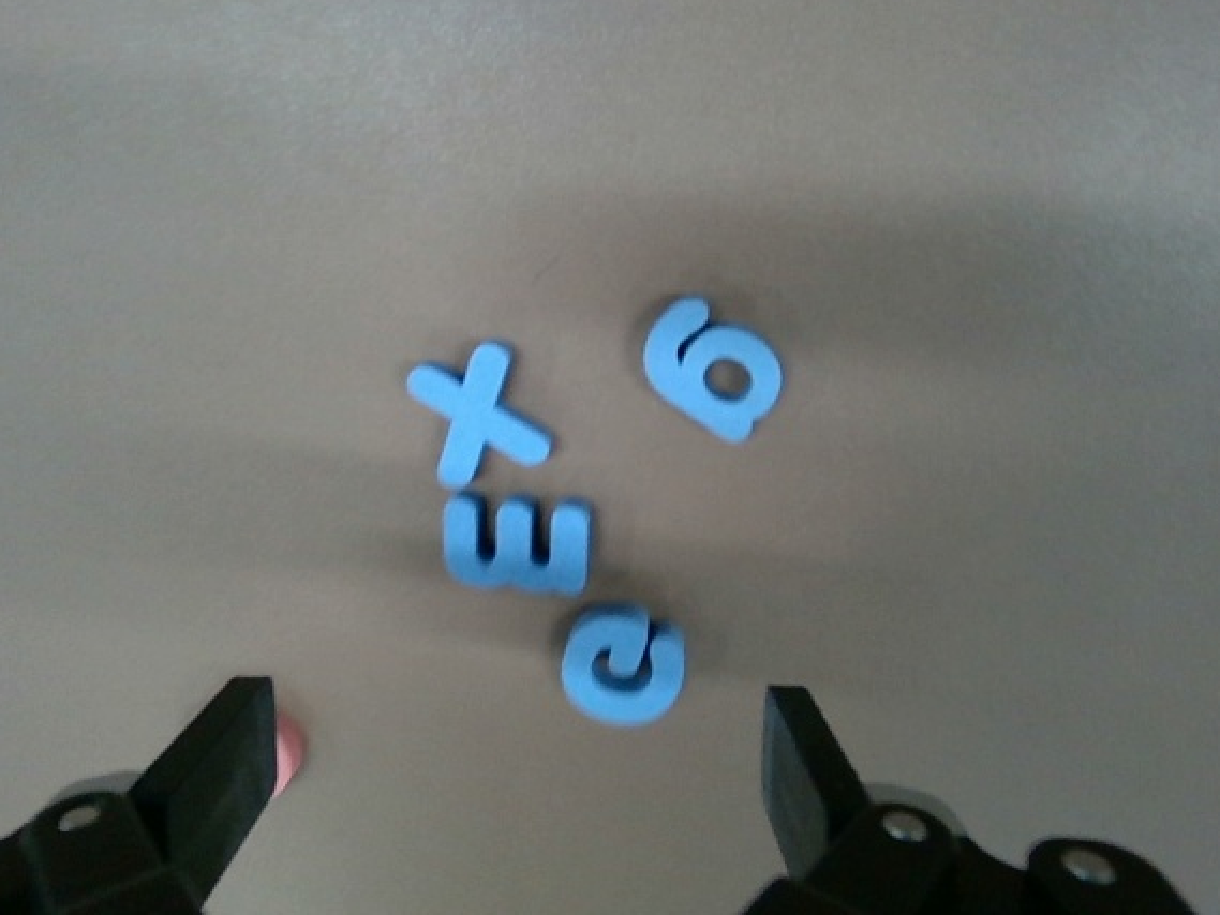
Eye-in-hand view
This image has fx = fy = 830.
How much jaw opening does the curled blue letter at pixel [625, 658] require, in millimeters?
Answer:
~31 millimeters
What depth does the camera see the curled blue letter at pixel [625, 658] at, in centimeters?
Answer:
~21.6 centimeters
